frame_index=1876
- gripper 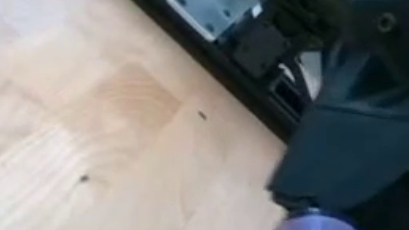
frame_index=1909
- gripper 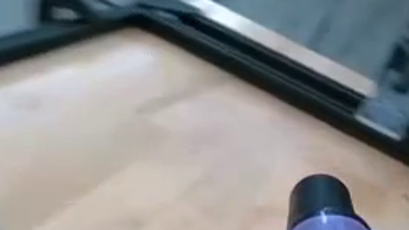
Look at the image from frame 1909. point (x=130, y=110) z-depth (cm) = 47.9
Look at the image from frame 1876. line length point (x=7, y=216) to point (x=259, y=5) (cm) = 27.3
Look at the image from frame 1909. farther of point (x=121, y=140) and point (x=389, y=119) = point (x=389, y=119)
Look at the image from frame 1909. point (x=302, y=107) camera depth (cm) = 55.9
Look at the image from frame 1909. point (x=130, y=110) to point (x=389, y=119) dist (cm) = 27.4
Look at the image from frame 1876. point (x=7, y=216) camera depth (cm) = 23.3
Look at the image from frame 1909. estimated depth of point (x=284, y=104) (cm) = 56.4
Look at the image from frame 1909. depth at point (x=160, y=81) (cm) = 53.8
